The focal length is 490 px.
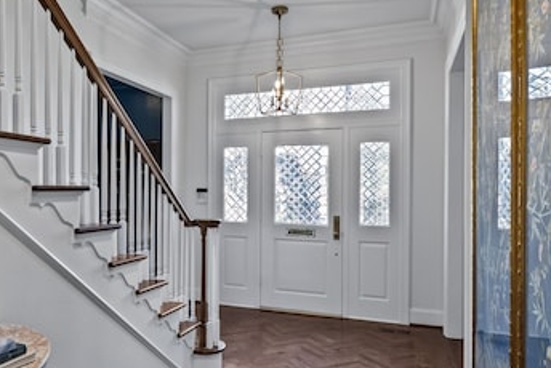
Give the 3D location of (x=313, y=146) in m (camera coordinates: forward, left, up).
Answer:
(5.28, -0.38, 0.39)

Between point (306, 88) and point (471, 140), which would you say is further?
point (306, 88)

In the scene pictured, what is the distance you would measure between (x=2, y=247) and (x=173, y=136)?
12.3 ft

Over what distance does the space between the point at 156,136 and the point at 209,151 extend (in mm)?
654

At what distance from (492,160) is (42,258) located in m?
1.96

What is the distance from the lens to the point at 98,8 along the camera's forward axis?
4.10 m

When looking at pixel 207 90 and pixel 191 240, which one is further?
pixel 207 90

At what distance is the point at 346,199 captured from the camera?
516cm

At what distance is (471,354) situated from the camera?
2854 millimetres

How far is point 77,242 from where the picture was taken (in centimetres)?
214

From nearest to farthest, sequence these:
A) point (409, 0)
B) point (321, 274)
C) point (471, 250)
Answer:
point (471, 250) < point (409, 0) < point (321, 274)

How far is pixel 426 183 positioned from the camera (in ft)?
16.1

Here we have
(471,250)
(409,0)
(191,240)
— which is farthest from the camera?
(409,0)

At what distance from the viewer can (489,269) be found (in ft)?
7.34

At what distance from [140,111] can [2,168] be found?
4.20 m

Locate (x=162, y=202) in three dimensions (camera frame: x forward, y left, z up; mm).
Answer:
(3019, 722, -119)

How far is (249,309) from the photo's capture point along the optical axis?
17.8ft

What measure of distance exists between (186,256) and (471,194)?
1.81 meters

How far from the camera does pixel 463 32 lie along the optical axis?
3.28 metres

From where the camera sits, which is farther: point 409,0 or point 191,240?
point 409,0

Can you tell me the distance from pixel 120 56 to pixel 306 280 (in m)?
2.97

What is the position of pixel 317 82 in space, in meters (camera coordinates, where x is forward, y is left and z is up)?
(5.28, -0.42, 1.07)

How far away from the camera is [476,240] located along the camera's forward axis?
8.56ft
